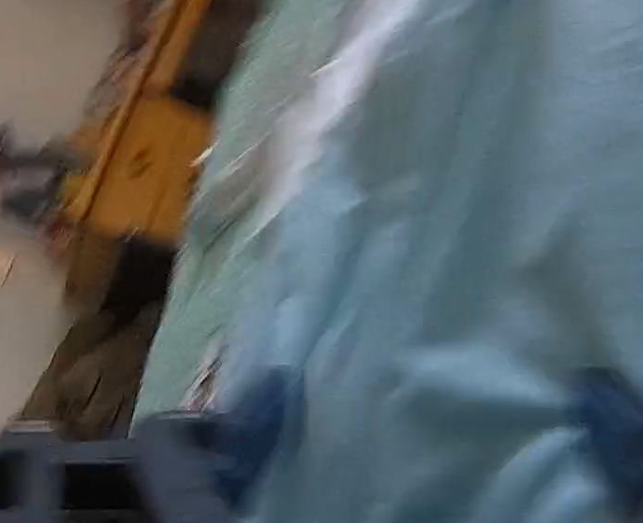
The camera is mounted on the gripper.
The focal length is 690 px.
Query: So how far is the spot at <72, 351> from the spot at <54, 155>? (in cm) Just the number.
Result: 68.4
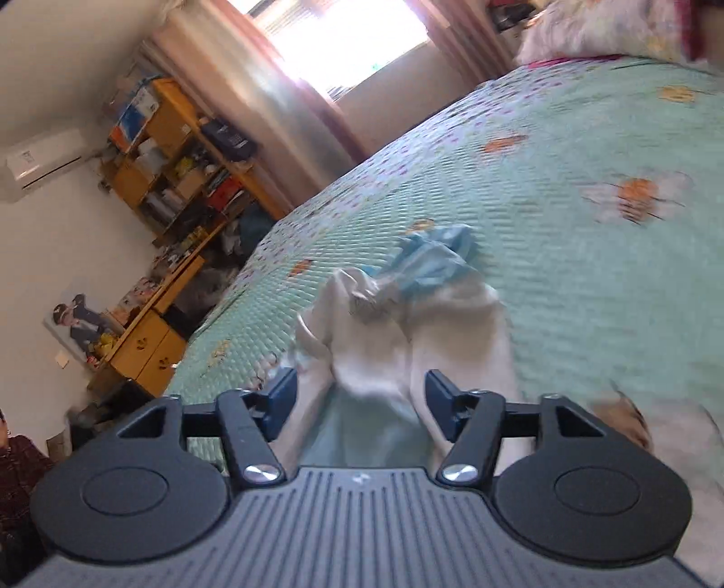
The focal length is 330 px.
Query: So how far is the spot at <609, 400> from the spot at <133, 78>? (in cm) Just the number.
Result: 338.6
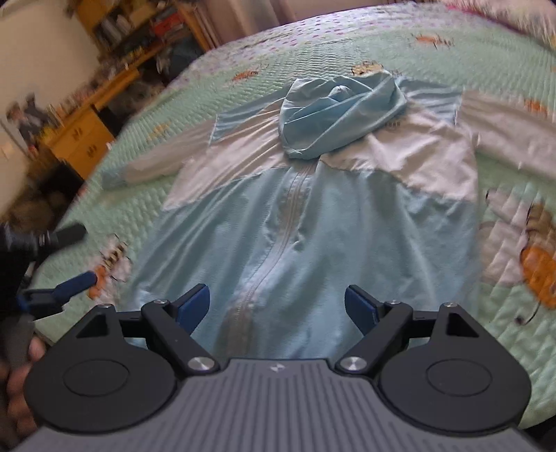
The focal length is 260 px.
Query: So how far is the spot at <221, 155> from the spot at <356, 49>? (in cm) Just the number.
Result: 49.7
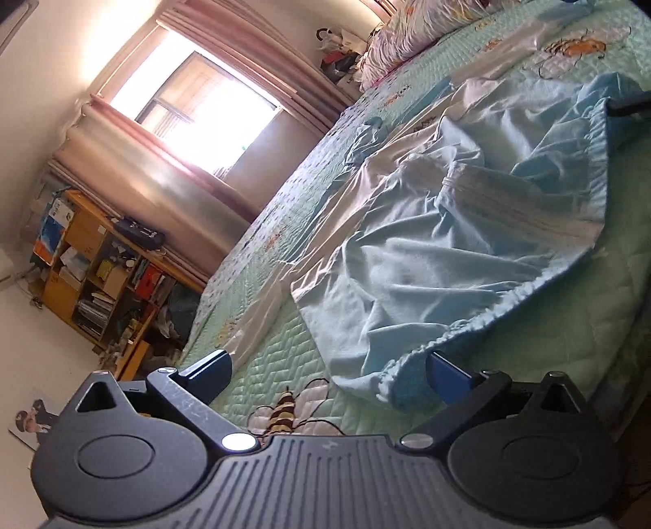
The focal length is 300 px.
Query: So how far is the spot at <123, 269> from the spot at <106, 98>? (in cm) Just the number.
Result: 163.6
